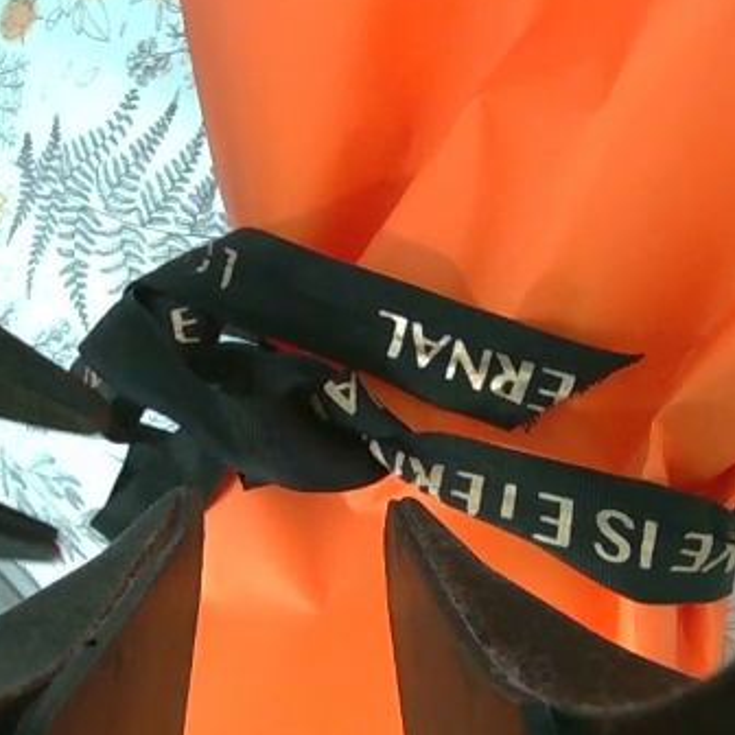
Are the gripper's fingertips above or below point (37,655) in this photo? In the photo, the gripper's fingertips are above point (37,655).
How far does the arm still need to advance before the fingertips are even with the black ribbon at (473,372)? The axial distance from the jaws to the black ribbon at (473,372) is 44 mm.
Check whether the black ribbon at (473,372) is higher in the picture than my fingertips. Yes.
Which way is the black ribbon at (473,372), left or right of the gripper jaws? For alignment with the black ribbon at (473,372), the direction of travel is right.
